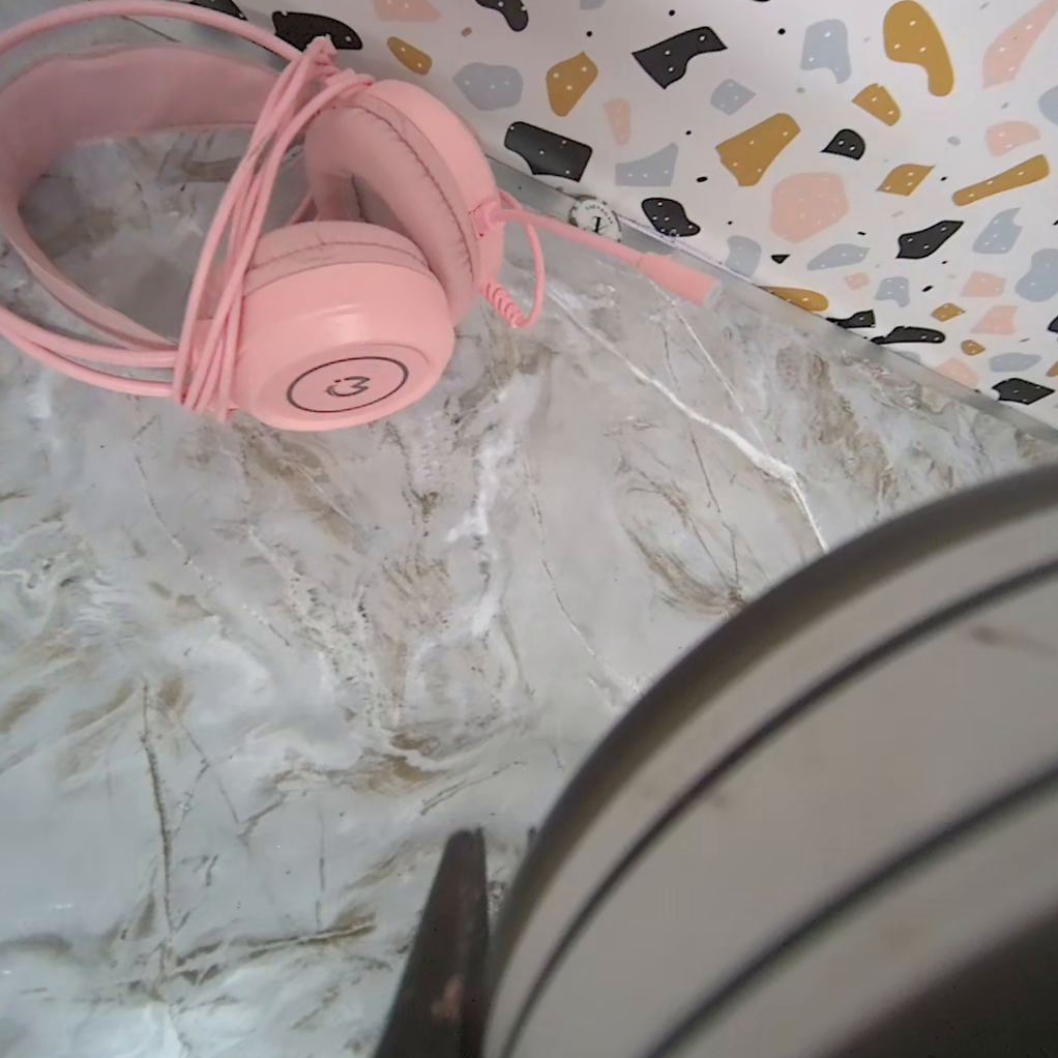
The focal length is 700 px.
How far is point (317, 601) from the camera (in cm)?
32.4
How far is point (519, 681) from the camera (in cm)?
36.1
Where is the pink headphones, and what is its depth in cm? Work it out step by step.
Location: (340, 299)
Edges: (263, 420), (349, 72)
Size in the image = sqrt((349 - 263)^2 + (420 - 72)^2) = 358 px
Actual size: about 14.0 cm
Distance = focal length * actual size / size in the image = 700 * 14.0 / 358 = 27.4 cm
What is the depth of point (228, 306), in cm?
25.1
